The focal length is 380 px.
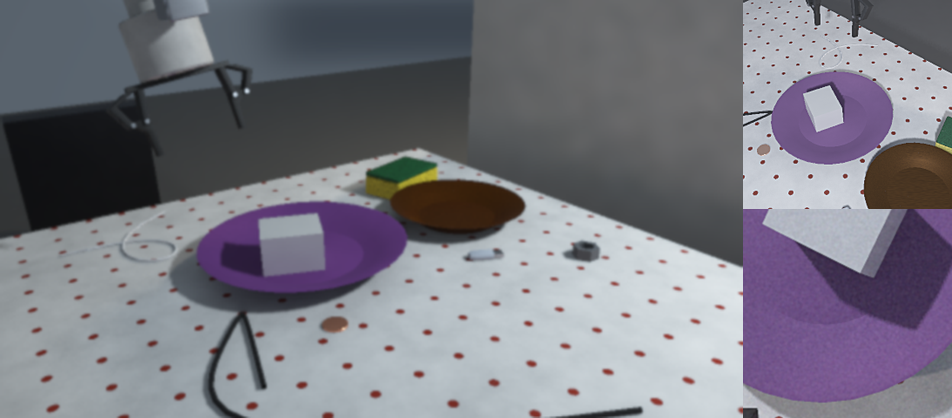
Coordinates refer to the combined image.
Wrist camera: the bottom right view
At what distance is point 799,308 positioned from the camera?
0.279 metres

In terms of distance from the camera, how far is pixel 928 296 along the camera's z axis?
249mm

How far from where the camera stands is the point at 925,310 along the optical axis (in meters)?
0.248

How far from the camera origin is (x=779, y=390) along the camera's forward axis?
0.263m

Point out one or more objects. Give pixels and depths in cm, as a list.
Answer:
- plate (802, 295): 27.8 cm

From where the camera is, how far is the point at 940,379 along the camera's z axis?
0.851 ft
